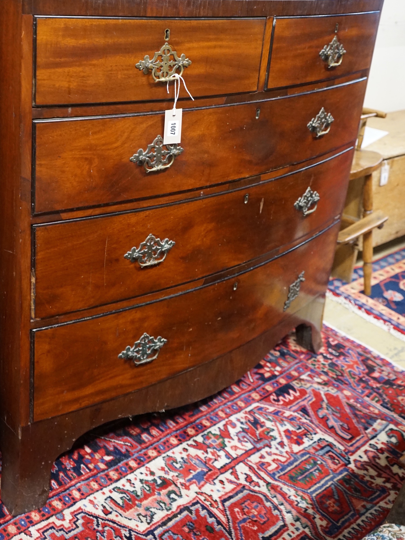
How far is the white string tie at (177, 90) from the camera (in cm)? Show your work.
Opposite edges: (176, 73), (172, 116)
Actual size: about 9.2 cm
Apparent size = sqrt((176 - 172)^2 + (116 - 73)^2) = 43 px
Focal length: about 620 px
Distance from the camera = focal length * actual size / apparent size = 620 * 9.2 / 43 = 132.7 cm
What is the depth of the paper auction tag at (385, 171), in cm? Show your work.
Opposite edges: (386, 160), (383, 186)
Actual size: about 11.6 cm
Apparent size = sqrt((386 - 383)^2 + (186 - 160)^2) = 26 px
Distance from the camera = focal length * actual size / apparent size = 620 * 11.6 / 26 = 276.6 cm
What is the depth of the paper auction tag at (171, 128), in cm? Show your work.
Opposite edges: (173, 108), (171, 144)
Actual size: about 7.8 cm
Apparent size = sqrt((173 - 171)^2 + (144 - 108)^2) = 36 px
Distance from the camera = focal length * actual size / apparent size = 620 * 7.8 / 36 = 134.3 cm
